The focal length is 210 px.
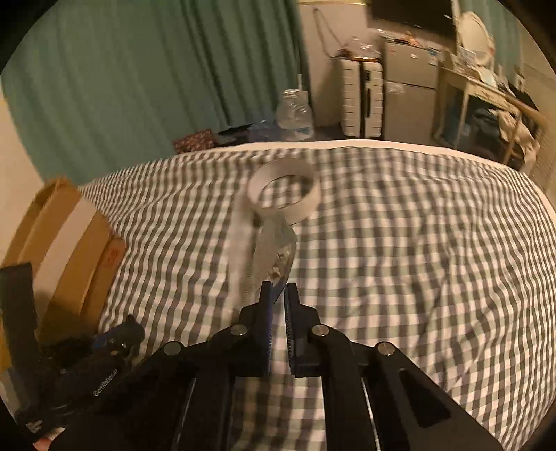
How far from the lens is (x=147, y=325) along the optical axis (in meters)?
0.189

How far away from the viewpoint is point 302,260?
0.202 meters

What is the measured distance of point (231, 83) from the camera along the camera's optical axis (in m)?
1.535

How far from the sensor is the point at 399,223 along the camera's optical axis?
195 mm

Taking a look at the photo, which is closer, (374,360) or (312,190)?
(374,360)

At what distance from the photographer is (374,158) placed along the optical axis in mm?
233

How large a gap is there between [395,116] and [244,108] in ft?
4.282

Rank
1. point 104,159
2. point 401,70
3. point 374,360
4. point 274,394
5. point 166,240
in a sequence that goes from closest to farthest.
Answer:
point 374,360
point 274,394
point 166,240
point 104,159
point 401,70

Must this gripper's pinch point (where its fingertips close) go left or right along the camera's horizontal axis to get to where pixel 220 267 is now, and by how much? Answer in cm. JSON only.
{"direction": "left", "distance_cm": 6.0}

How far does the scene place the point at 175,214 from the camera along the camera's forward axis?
277 millimetres

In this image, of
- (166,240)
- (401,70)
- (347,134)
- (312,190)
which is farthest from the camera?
(347,134)

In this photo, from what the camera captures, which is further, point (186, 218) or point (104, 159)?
point (104, 159)

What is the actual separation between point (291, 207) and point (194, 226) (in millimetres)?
127

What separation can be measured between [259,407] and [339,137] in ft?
5.457

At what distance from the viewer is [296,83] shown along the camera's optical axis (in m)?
1.475

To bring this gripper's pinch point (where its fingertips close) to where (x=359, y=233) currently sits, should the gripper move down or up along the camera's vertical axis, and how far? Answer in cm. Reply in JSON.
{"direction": "up", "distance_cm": 3.6}

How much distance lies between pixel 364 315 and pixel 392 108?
4.863ft

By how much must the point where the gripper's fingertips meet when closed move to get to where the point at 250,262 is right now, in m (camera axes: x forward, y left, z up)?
(0.085, 0.029, 0.007)

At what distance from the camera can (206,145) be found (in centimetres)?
151.1

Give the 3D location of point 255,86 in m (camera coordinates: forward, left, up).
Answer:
(1.548, 0.190, 1.278)

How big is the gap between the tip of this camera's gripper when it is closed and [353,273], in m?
0.087

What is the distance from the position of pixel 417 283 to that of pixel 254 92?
196.0 cm

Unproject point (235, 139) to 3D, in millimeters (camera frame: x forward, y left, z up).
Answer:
(1646, 349, 779)

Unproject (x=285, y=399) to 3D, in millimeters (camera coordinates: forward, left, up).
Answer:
(130, -7, -129)

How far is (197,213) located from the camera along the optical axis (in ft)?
0.889

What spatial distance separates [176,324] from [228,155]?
249 mm

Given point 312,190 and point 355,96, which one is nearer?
point 312,190
